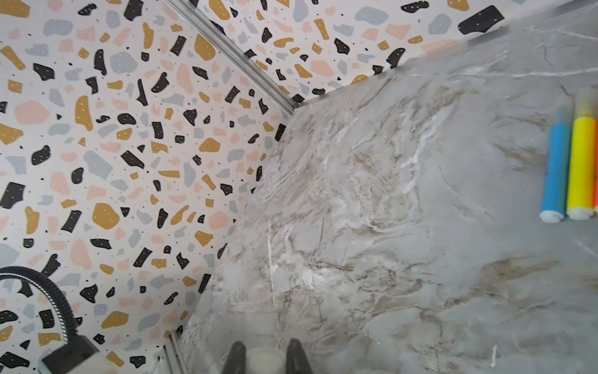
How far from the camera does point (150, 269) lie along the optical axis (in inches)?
27.69

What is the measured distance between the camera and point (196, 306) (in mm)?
701

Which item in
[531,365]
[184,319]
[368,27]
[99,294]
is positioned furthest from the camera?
[184,319]

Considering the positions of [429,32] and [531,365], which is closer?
[531,365]

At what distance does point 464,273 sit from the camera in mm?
314

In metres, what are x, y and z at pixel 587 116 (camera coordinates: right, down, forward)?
(0.274, -0.063, 0.307)

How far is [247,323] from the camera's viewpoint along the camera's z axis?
52.0 cm

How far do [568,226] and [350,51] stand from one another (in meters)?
0.501

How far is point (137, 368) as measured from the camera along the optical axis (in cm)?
68.8

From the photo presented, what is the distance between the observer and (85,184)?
2.039 feet

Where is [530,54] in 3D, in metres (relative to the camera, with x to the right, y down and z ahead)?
(0.290, -0.157, 0.399)

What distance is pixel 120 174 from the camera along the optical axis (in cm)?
66.4

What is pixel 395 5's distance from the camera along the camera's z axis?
1.716ft

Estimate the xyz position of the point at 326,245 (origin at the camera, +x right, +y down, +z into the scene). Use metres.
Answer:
(0.043, 0.093, 0.477)

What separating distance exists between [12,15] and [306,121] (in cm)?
70.2

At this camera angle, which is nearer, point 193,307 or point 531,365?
point 531,365

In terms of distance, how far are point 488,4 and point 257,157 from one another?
608 mm

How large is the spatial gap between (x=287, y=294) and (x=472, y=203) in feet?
1.000

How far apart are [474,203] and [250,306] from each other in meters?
0.409

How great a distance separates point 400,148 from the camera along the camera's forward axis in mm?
473

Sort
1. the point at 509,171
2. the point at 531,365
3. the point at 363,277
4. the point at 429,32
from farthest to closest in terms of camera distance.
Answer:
the point at 429,32 > the point at 363,277 > the point at 509,171 > the point at 531,365

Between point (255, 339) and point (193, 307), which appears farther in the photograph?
point (193, 307)

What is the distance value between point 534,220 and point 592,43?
0.680ft
